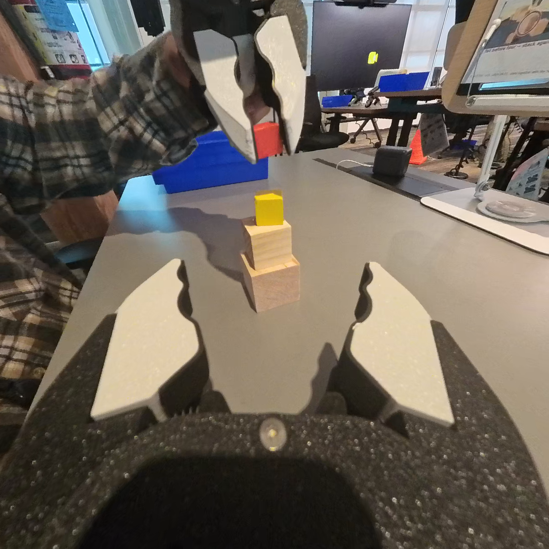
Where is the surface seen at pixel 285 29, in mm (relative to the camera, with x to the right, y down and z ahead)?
(8, -176, 165)

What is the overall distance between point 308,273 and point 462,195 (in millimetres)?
393

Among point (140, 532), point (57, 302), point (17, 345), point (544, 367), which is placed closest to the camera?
point (140, 532)

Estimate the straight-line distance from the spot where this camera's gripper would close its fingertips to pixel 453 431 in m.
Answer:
0.109

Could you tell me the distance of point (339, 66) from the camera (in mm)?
3629

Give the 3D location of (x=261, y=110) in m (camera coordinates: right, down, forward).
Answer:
(-0.014, -0.168, 0.236)

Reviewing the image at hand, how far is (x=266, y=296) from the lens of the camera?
23.9 cm

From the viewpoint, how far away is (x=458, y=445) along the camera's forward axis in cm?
5.2

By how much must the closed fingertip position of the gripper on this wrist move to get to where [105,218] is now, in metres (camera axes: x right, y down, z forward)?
(-0.562, -0.177, 0.622)

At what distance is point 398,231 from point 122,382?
400 millimetres

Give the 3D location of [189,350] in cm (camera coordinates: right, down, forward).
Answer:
(-2.6, 2.4, 7.1)

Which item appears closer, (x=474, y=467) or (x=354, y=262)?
(x=474, y=467)

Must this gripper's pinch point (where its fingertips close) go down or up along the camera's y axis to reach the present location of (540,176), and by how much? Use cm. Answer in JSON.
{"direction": "up", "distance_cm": 48.5}

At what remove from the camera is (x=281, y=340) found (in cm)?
21.9

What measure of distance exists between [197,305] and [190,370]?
20.6cm

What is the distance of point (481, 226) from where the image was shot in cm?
35.3

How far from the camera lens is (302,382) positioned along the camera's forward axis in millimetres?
186

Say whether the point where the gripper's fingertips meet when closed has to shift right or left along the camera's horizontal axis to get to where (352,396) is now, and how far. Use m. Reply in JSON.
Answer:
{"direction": "right", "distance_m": 0.024}

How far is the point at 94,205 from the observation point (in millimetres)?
736

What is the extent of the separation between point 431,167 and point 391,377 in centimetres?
397.9

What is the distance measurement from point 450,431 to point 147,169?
15.84 inches

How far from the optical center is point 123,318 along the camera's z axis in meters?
0.082

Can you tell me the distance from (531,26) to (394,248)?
1.031 ft

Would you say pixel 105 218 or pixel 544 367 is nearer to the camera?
pixel 544 367

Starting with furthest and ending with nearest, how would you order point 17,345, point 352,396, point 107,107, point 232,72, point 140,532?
point 107,107
point 17,345
point 232,72
point 352,396
point 140,532

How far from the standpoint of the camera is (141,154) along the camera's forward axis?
0.991 ft
